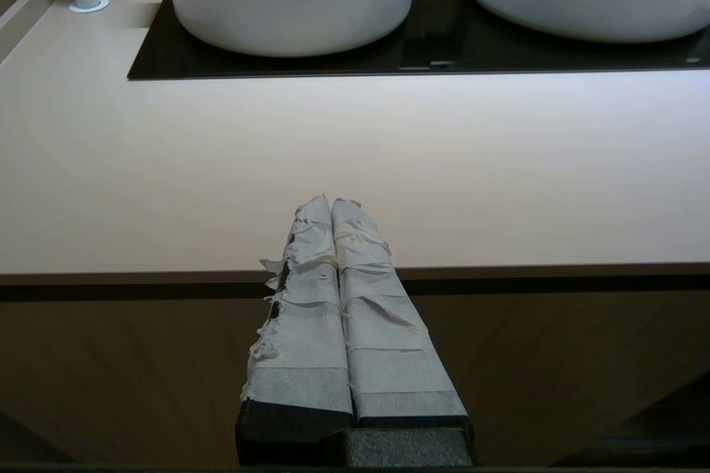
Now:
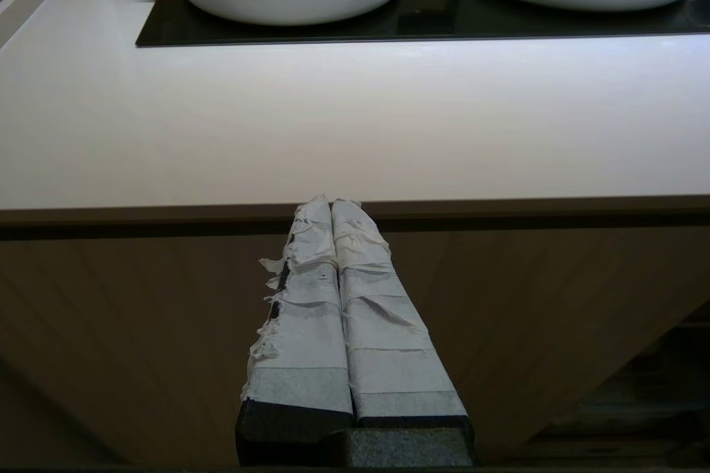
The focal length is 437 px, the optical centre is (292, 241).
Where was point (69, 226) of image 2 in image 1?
[51, 287]
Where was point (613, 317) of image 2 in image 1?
[629, 370]
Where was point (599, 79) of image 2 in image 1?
[617, 120]
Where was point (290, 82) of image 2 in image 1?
[291, 122]
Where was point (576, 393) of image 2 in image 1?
[586, 436]
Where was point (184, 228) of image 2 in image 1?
[175, 291]
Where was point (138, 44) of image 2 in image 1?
[130, 76]
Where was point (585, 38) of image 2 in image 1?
[601, 73]
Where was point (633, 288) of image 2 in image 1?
[653, 345]
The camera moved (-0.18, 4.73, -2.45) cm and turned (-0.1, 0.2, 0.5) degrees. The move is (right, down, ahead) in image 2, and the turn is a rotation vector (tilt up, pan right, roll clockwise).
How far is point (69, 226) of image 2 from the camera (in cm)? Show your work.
Same point in image 1: (51, 287)
Lens distortion: small
With the camera's turn undone = (51, 287) rotated by (0.1, -0.2, -0.5) degrees = (49, 288)
Parallax in y = 288 - 226 = 62 px
Pixels from centre = 288 - 241 = 47 px
Depth = (focal length * move down - pixels from centre * move ahead) / parallax = (437 * 4.73 - 47 * (-2.45)) / 62 = (2067.01 - (-115.15)) / 62 = 2182.16 / 62 = 35.2 cm
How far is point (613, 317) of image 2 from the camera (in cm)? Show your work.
Same point in image 1: (629, 370)
Lens distortion: small
With the camera's turn undone = (629, 370) rotated by (0.1, -0.2, -0.5) degrees = (628, 366)
Parallax in y = 366 - 317 = 49 px
Pixels from centre = 366 - 241 = 125 px
Depth = (focal length * move down - pixels from centre * move ahead) / parallax = (437 * 4.73 - 125 * (-2.45)) / 49 = (2067.01 - (-306.25)) / 49 = 2373.26 / 49 = 48.4 cm
